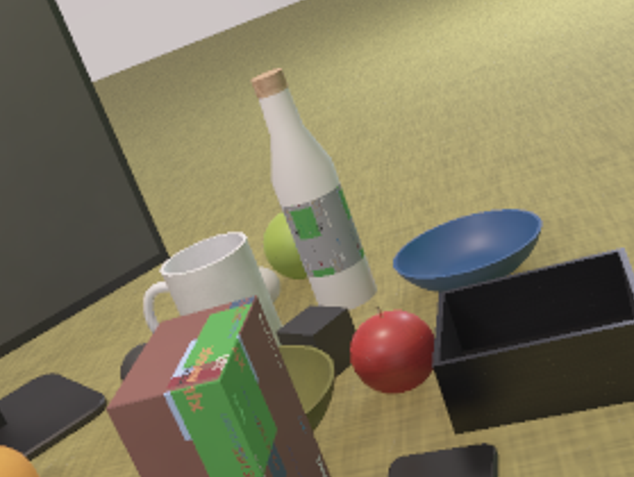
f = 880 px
The camera sees the bowl seen at x=469, y=250 at a depth of 0.861 meters.
From where the picture was taken, the bottle seen at x=312, y=201 is about 0.814 meters away.
The distance from the camera to the bin seen at x=548, y=364 comes out to 0.562 meters.
In camera coordinates, the spot at pixel x=366, y=185 has a depth of 1.223 meters.
The camera sees the box seen at x=232, y=464 at a depth of 0.438 meters.
The depth of the spot at pixel x=155, y=148 is 2.163 meters.
The z-distance from the camera to the spot at pixel x=407, y=219 is 1.034 meters.
